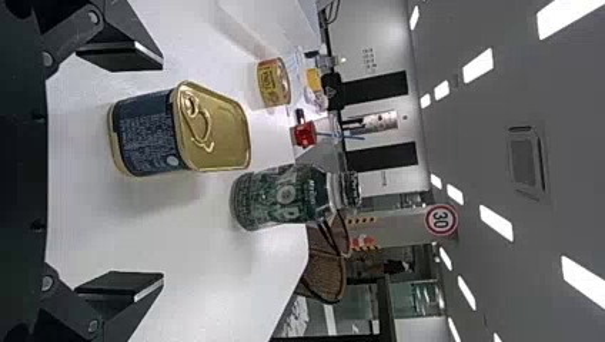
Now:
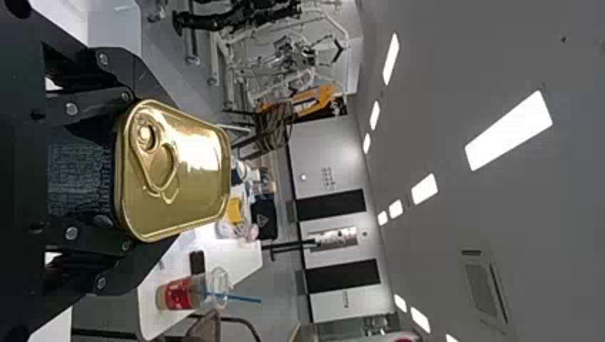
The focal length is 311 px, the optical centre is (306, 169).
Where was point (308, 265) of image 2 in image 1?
[349, 148]
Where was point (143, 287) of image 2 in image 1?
[281, 126]
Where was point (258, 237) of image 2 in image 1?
[328, 107]
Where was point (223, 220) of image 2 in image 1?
[308, 87]
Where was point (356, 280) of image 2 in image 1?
[393, 161]
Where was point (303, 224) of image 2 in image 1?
[346, 108]
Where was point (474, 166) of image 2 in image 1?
[543, 34]
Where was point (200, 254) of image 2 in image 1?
[302, 111]
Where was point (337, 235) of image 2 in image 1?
[377, 119]
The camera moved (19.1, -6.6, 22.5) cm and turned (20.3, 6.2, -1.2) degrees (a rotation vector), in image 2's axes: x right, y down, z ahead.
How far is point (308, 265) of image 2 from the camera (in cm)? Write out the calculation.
Match in image 1: (349, 148)
Lens distortion: small
Without the rotation = (349, 148) rotated by (-20.3, -6.2, 1.2) degrees = (315, 261)
Parallax in x = 315 - 308 = 7 px, too small to triangulate
Estimated depth ≈ 786.9 cm
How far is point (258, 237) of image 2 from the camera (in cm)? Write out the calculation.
Match in image 1: (328, 107)
Lens distortion: small
Without the rotation = (328, 107) rotated by (-20.3, -6.2, 1.2) degrees = (294, 219)
Parallax in x = 294 - 258 = 36 px
Pixels from centre = 294 - 306 = -12 px
Depth = (focal length * move right - pixels from centre * move ahead) / parallax = (311 * 19.1 - (-12) * 22.5) / 36 = (5940.1 - (-270)) / 36 = 6210.1 / 36 = 172.5 cm
